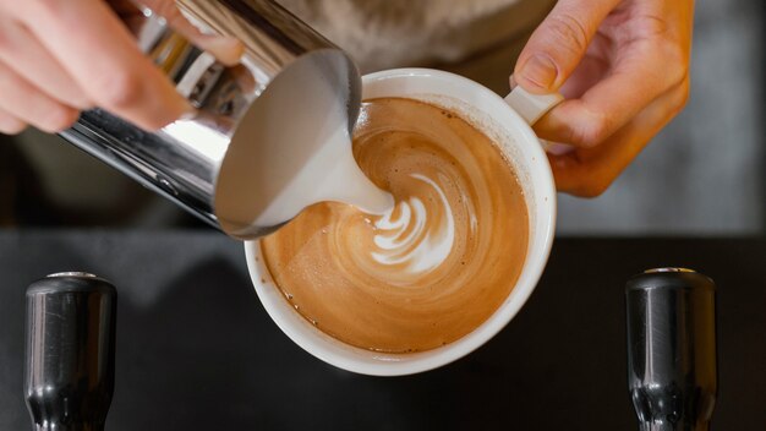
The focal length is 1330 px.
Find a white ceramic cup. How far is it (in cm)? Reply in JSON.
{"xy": [534, 194], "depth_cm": 45.7}
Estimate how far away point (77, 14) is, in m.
0.340
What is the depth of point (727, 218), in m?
0.635
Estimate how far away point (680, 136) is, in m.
0.645
